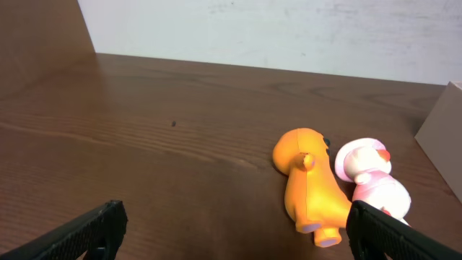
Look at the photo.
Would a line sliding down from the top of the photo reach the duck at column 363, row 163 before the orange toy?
yes

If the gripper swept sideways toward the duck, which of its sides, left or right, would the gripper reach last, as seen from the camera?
right

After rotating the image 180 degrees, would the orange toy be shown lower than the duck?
no

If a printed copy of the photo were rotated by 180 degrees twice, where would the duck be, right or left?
right

